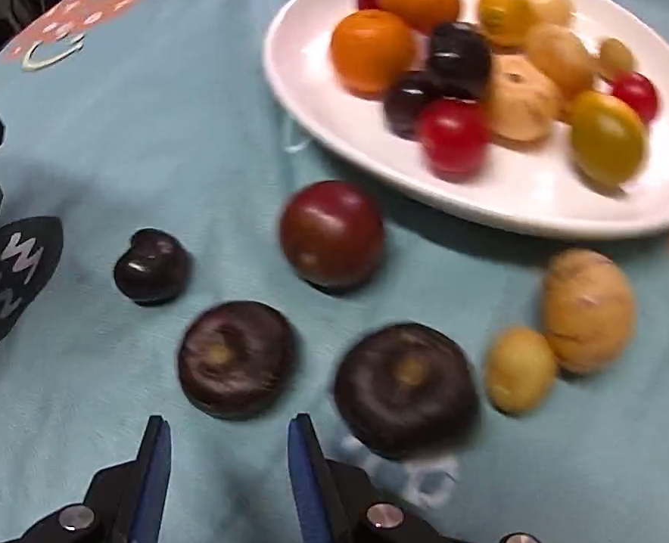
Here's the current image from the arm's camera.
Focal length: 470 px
(1) Taking depth into account, what's the distance between the spot at [160, 538] and the spot at [357, 231]? Answer in a sentence.
Solution: A string stretched from the spot at [160, 538] to the spot at [357, 231] would measure 12.7 cm.
(2) Is the spot at [217, 239] further back in the scene than the spot at [357, 231]? True or false?
Solution: true
(3) What is the distance between the spot at [351, 395] and the spot at [217, 239], measured point to point? Answer in a sentence.
Solution: The distance of the spot at [351, 395] from the spot at [217, 239] is about 9.5 cm.
(4) How far into the scene is the spot at [126, 88], counting from the camera? Answer in a sentence.
Solution: In camera coordinates, the spot at [126, 88] has a depth of 27.4 cm.
(5) Is the spot at [160, 538] less than 24 cm from the camera? True or false?
Solution: true
(6) Give me the depth of the spot at [351, 395]. Answer in a sentence.
Solution: Judging by eye, the spot at [351, 395] is 14.2 cm from the camera.
